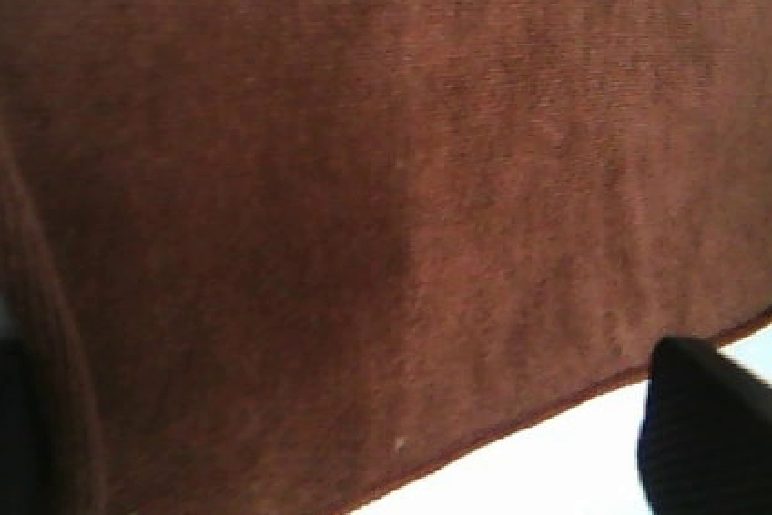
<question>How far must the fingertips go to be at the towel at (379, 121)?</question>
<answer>0.058 meters from the fingertips.</answer>
